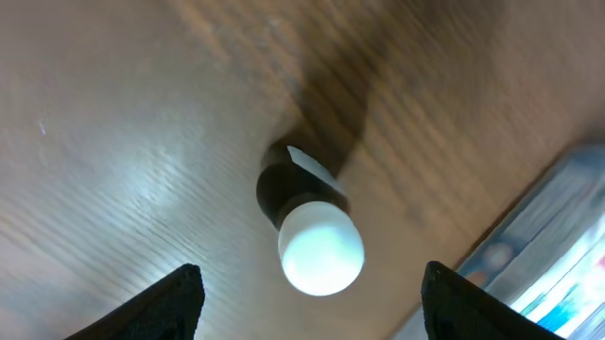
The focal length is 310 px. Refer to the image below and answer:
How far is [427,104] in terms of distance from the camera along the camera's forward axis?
8.39 inches

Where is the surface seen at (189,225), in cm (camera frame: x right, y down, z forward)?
(-8.1, 3.8, 21.4)

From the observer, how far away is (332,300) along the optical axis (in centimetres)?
24.3

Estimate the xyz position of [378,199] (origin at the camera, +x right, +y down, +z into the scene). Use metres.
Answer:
(0.054, 0.022, 0.226)

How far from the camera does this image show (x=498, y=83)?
0.708 ft

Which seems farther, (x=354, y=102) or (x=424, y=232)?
(x=424, y=232)

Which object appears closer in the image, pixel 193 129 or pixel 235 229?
pixel 193 129

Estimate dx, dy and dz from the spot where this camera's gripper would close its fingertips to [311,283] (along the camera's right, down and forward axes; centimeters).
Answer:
(0.3, 0.7, 1.5)

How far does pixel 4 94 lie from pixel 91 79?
50mm

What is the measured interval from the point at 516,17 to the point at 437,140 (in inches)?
3.79

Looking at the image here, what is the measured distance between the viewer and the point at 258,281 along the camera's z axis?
0.759 ft

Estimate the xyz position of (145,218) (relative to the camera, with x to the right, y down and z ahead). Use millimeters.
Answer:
(-109, 33, 208)

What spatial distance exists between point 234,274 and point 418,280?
0.480ft

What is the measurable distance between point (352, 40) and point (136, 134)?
0.150 m

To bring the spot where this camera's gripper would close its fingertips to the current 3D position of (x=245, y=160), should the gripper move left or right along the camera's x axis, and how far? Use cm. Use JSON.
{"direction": "left", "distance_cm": 3.9}

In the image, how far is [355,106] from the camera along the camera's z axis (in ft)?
0.680

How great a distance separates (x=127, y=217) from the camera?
0.207 m

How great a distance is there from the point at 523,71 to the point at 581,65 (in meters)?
0.046

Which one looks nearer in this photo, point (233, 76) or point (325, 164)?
point (233, 76)

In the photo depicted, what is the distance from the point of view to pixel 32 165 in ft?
0.627

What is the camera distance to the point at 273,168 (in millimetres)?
159

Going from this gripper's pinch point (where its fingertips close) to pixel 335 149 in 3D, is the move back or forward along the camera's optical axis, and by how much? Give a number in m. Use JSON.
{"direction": "forward", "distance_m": 0.118}

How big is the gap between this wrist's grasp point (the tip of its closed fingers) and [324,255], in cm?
1.5

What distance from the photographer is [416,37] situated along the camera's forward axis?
201mm
